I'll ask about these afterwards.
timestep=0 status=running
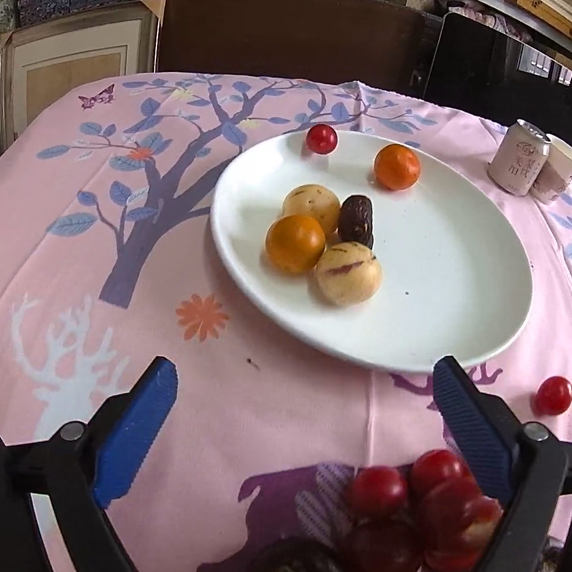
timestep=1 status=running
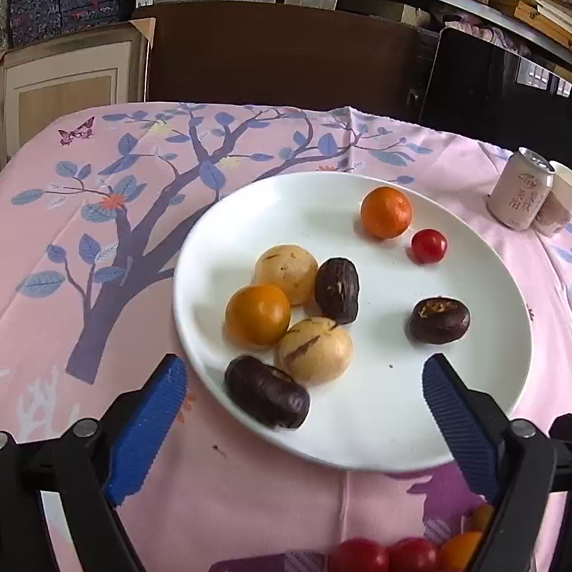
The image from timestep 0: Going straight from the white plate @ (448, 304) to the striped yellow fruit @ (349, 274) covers nine centimetres.
